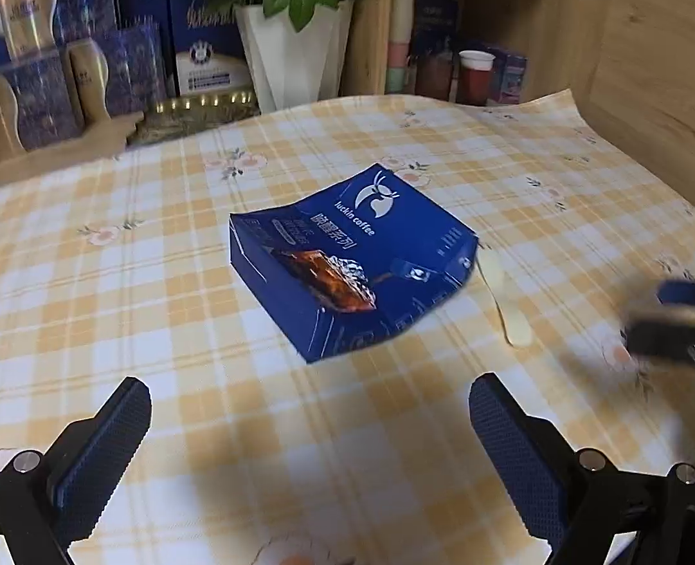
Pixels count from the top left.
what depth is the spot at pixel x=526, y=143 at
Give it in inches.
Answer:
About 20.9 in
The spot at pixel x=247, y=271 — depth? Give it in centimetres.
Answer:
About 26.8 cm
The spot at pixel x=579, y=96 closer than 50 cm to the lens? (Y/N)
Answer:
N
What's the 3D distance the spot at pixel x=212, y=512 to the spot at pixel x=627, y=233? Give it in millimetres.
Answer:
About 477 mm
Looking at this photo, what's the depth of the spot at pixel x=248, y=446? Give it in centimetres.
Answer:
About 19.3 cm
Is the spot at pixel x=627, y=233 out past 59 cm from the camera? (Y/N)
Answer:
N
